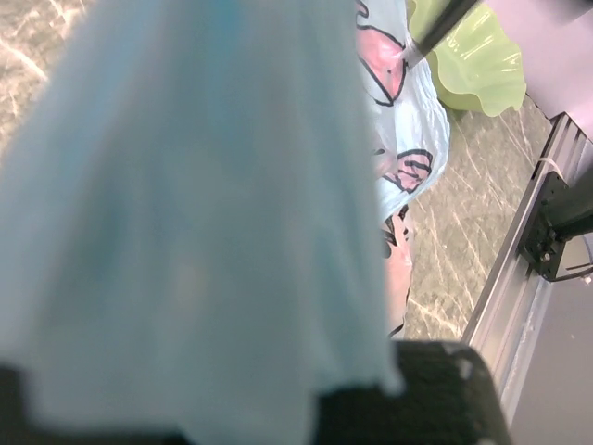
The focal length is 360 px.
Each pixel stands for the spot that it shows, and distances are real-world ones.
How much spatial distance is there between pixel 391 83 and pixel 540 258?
42.1cm

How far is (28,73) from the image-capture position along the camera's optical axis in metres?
0.29

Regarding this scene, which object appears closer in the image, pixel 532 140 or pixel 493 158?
pixel 493 158

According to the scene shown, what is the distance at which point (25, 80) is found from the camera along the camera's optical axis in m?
0.29

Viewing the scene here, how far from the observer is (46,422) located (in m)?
0.03

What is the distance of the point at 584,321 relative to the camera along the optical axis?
1.684 ft

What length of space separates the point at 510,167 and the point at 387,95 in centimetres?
44.0

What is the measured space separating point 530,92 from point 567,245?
1.114ft

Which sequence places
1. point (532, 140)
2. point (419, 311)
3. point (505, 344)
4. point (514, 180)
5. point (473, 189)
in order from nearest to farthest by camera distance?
point (419, 311) → point (505, 344) → point (473, 189) → point (514, 180) → point (532, 140)

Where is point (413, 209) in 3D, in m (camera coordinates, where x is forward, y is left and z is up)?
(0.437, -0.143, 0.018)

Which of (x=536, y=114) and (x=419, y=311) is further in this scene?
(x=536, y=114)

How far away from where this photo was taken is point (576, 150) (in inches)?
26.54

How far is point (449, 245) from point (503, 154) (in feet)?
0.74

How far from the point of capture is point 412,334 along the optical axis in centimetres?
37.9

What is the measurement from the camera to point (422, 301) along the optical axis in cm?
39.9

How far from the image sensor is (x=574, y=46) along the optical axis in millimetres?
630

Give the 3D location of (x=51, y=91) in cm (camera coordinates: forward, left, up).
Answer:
(29.2, 19.9, 10.9)
